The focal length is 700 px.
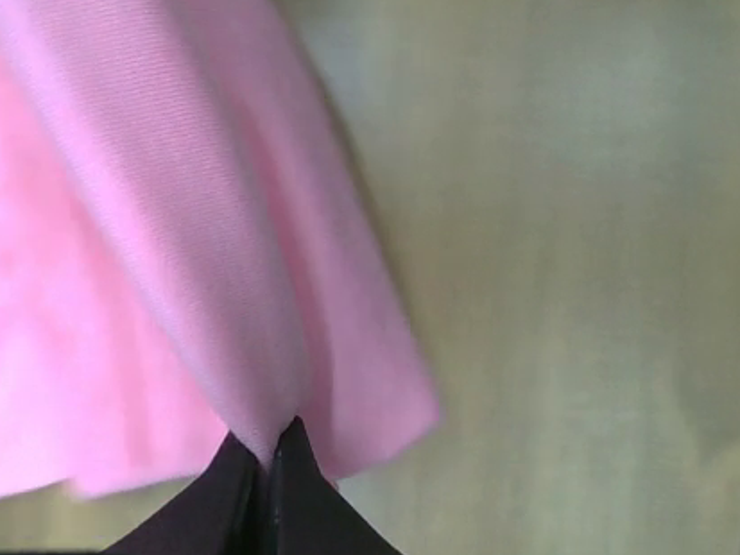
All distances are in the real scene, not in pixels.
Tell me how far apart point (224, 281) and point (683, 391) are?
14.8 cm

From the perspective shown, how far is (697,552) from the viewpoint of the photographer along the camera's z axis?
0.697 feet

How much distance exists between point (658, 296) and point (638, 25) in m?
0.075

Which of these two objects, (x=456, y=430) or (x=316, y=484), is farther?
(x=456, y=430)

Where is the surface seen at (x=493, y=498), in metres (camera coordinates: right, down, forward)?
(0.038, 0.069, 0.217)

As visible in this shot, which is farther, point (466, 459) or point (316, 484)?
point (466, 459)

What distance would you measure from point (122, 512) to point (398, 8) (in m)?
0.184

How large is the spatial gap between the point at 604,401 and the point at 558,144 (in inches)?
3.01

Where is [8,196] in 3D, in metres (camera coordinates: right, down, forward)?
(-0.119, -0.027, 0.222)

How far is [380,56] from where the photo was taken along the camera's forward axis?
0.698ft

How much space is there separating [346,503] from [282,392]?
0.042 metres

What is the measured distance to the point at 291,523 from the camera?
0.277 feet

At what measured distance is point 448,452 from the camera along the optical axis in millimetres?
217

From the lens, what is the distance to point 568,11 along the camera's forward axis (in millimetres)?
208

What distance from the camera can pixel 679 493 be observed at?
0.212 metres

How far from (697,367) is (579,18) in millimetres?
105

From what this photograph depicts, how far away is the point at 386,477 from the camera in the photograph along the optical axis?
0.719 feet

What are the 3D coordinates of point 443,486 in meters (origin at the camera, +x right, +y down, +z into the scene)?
(0.023, 0.065, 0.218)

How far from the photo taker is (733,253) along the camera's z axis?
0.681ft

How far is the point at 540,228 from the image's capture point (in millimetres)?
212
